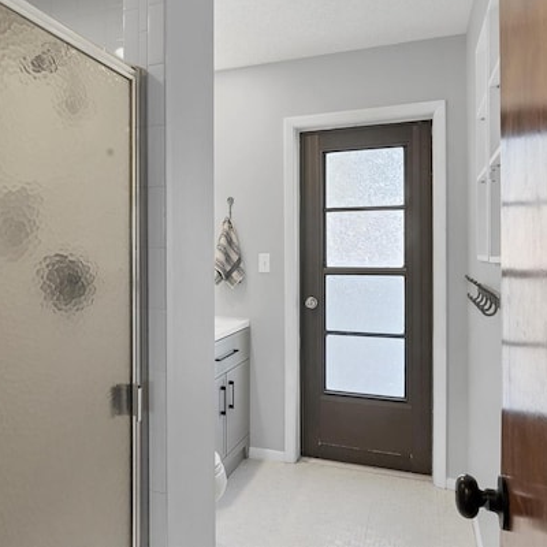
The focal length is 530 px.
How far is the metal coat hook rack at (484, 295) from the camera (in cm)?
193.8
